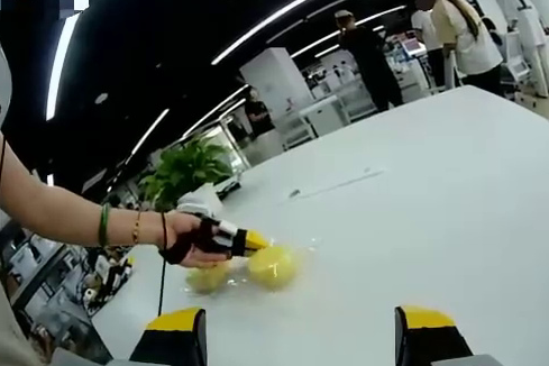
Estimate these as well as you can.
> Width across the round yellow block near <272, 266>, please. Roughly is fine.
~8 cm
